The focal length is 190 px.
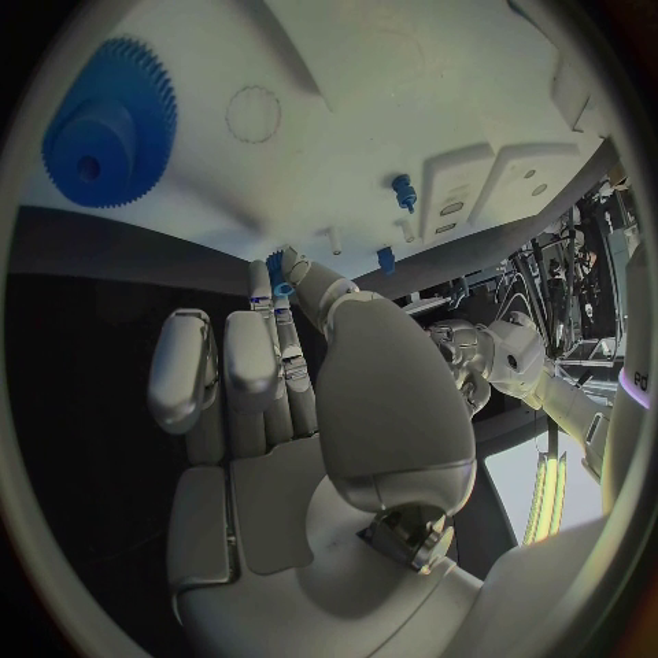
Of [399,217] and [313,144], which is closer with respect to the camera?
[313,144]

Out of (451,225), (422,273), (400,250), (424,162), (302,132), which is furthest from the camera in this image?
(422,273)

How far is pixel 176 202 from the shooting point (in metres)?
0.075

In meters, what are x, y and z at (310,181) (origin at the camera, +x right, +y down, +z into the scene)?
(-0.008, -0.073, 0.100)

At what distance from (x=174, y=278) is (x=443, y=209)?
27.0cm

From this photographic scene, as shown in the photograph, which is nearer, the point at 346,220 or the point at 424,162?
the point at 424,162

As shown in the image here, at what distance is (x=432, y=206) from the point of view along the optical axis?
0.432 feet

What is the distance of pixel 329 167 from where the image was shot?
9.3cm

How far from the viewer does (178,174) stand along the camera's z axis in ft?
0.205

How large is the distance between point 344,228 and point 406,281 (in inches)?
12.89

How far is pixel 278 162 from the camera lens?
81mm

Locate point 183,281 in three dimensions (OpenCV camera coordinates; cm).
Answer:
(-15.2, -4.1, 16.4)

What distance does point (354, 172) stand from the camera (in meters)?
0.099

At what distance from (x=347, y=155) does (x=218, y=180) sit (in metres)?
0.072

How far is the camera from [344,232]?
16.4 centimetres

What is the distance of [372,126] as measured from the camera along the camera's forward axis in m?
0.071

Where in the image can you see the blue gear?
(110,130)

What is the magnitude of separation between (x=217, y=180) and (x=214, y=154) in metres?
0.015
